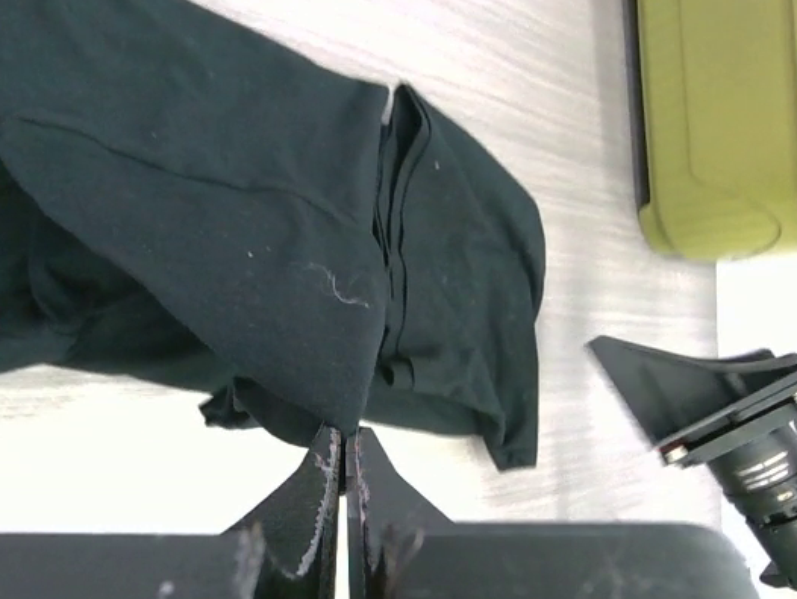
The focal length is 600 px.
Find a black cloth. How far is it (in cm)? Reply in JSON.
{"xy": [135, 188], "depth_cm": 29.1}
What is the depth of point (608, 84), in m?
0.606
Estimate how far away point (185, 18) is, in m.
0.332
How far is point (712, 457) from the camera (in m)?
0.366
